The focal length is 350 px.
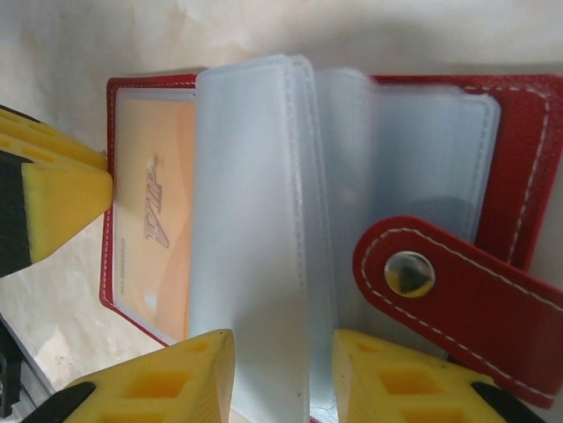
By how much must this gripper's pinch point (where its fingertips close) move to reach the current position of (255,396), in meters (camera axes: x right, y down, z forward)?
(-0.008, 0.017, 0.007)

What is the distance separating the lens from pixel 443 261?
2.68 inches

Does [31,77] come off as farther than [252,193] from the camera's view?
Yes

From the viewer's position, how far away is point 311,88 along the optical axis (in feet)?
0.265

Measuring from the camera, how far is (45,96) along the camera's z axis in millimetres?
189

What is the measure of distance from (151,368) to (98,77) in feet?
0.464

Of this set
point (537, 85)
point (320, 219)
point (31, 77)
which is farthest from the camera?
point (31, 77)

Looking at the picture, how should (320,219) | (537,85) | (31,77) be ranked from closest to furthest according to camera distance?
(537,85), (320,219), (31,77)

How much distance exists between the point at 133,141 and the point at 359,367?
0.115 m

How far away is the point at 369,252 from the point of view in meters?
0.076

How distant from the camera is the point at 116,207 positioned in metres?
0.148

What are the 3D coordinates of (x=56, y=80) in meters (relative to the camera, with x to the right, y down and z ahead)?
(-0.118, -0.071, 0.180)

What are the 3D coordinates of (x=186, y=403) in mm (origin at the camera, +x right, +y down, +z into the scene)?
(-16, 32, 58)

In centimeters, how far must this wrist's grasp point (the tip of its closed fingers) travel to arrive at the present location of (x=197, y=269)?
3.5

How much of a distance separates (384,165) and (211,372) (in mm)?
59

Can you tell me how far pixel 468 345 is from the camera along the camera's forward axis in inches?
2.68

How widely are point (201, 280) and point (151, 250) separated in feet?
0.136

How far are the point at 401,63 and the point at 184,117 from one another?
0.226 feet

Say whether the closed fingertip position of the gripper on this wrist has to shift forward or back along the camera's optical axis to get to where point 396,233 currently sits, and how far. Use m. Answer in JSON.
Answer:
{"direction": "back", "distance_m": 0.021}

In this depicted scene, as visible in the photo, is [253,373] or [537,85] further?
[253,373]

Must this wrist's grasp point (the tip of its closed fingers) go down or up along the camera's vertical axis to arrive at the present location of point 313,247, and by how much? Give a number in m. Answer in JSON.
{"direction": "up", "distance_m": 0.027}

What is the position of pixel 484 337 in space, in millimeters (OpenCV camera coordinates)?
(39, 24, 66)

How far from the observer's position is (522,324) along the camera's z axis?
0.063m

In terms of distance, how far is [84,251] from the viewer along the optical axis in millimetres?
186

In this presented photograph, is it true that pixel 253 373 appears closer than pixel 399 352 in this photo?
No

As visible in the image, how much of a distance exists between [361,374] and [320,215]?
3.6 centimetres

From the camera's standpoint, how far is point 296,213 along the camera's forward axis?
83mm
